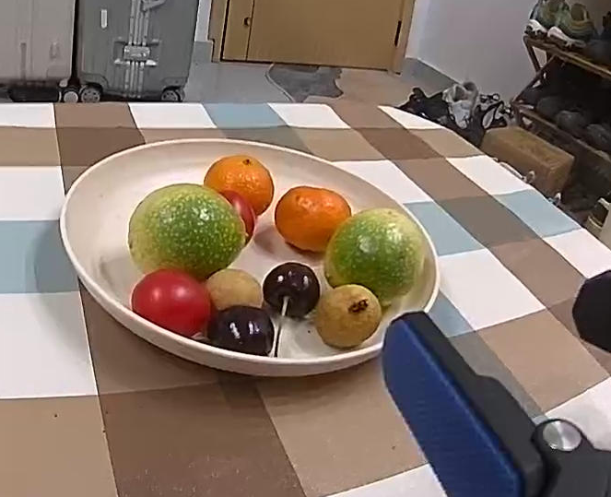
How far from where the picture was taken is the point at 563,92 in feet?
5.317

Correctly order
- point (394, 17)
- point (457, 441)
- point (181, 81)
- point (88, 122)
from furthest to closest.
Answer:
point (394, 17) → point (181, 81) → point (88, 122) → point (457, 441)

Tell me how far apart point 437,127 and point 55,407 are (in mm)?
469

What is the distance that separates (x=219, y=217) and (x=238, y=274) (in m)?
0.027

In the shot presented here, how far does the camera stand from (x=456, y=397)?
3.66 inches

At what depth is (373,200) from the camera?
0.351 metres

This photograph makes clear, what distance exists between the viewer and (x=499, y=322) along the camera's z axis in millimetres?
312

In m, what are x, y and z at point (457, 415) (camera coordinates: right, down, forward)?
(0.027, 0.029, 0.092)

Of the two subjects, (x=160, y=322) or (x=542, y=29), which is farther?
(x=542, y=29)

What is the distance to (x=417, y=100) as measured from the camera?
179.2 centimetres

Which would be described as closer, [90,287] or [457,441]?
[457,441]

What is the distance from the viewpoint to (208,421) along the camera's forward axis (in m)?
0.213

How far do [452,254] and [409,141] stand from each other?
0.180 metres

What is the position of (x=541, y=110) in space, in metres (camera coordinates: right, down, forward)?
(0.748, -0.378, 1.612)

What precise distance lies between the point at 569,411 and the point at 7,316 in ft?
0.898

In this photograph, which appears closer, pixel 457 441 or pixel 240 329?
pixel 457 441

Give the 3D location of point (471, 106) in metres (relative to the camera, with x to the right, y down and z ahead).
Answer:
(0.604, -0.466, 1.908)

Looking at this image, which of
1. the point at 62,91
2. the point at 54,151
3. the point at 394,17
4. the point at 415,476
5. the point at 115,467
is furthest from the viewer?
the point at 394,17

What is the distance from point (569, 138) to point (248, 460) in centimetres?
159.6

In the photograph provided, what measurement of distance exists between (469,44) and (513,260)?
2081 mm

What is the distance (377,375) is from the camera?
25.7cm

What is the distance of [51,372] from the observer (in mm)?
209

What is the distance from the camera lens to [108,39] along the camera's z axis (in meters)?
1.423
